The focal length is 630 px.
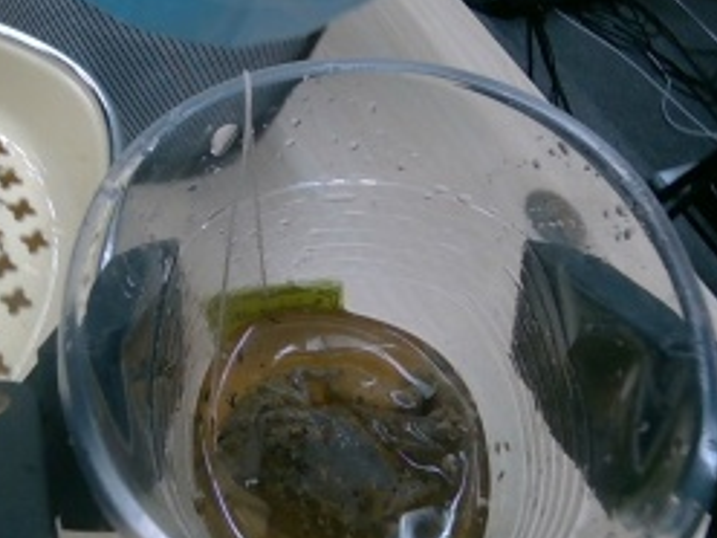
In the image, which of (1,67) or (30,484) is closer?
(30,484)

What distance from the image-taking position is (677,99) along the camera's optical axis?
1.992 meters

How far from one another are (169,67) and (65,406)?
20.5 cm

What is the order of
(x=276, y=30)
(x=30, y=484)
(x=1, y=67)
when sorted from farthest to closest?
(x=276, y=30), (x=1, y=67), (x=30, y=484)

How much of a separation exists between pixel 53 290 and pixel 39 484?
0.118m

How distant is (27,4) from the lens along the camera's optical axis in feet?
0.793

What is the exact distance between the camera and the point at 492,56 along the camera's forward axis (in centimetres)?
50.8

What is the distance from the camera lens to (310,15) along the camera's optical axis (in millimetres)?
224

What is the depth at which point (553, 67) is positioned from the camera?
5.859 ft

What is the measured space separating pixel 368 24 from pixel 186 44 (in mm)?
255

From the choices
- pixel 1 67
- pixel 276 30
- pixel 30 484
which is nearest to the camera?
pixel 30 484

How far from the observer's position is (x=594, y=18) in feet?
6.768

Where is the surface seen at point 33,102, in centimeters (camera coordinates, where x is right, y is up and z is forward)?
(-9.4, 4.8, 17.1)

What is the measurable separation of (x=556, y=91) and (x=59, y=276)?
1.752m

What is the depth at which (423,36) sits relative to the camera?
0.484 metres

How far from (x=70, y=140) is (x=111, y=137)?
0.018 meters

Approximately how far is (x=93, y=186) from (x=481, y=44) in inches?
16.60

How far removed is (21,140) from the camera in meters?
0.176

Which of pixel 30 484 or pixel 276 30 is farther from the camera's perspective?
pixel 276 30

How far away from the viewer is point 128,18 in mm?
195

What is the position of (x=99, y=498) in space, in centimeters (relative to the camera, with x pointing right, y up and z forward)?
(-2.9, -2.5, 6.8)

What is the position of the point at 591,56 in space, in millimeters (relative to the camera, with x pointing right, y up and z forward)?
(687, 635, 1919)
